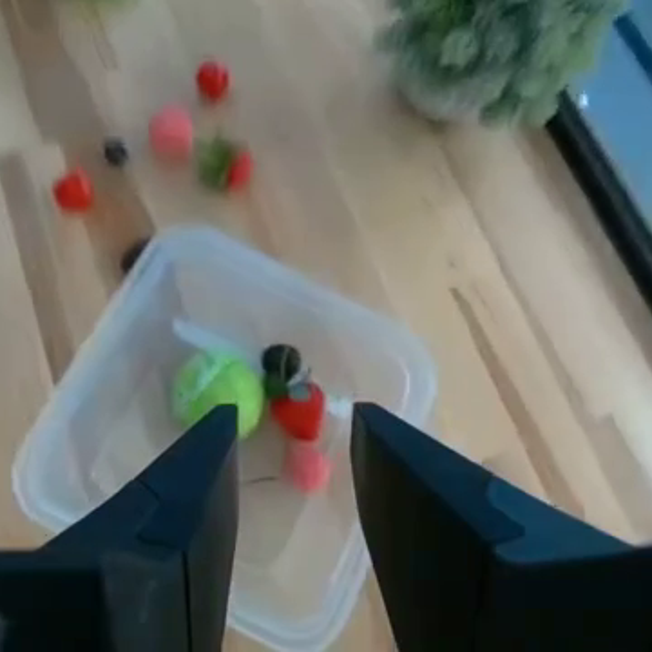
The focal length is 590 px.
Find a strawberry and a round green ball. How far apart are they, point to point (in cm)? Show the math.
Strawberry: at (297, 408), depth: about 33.9 cm
Round green ball: at (218, 381), depth: about 32.0 cm
Gap across the image: about 4.8 cm
Depth gap = 33.9 - 32.0 = 1.9 cm
Straight-line distance = sqrt(gap across the image^2 + depth gap^2) = sqrt(4.8^2 + 1.9^2) = 5.2 cm
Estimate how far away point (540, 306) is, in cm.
41.3
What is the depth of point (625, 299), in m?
0.424
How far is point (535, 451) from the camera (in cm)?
37.6
